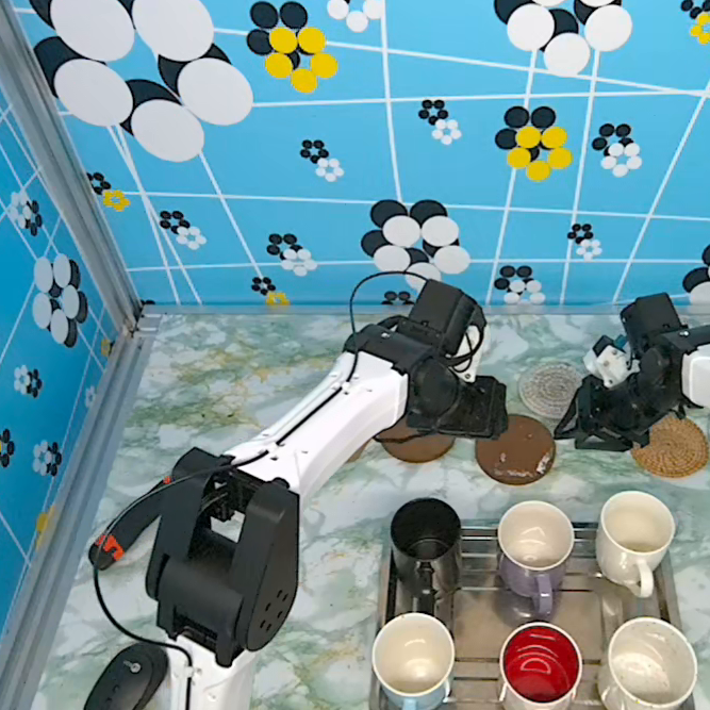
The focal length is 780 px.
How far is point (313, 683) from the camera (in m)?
0.872
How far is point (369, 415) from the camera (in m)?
0.648
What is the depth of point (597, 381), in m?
0.967
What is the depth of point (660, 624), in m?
0.810
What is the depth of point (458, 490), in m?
1.028
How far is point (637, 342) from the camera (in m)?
0.915
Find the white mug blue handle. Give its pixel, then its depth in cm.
(412, 659), 87.5 cm
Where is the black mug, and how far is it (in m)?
(425, 535), 0.948 m
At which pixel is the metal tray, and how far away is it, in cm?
(541, 631), 82.4 cm
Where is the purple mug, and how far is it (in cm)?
(535, 543), 96.2 cm
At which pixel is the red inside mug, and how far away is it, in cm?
(541, 660), 86.4 cm
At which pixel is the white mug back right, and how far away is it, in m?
(639, 517), 0.907 m
